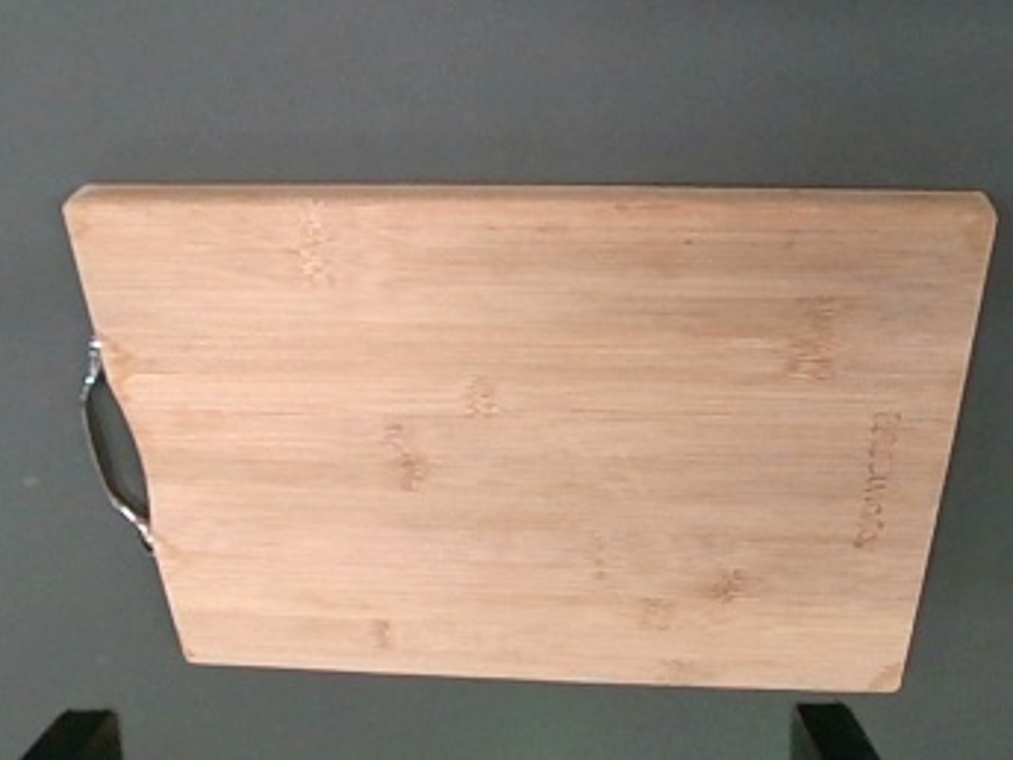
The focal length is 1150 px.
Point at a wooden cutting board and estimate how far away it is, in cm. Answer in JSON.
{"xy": [619, 437], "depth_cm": 44.6}
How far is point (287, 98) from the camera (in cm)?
39.9
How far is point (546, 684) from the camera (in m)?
0.54
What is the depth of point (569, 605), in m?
0.50
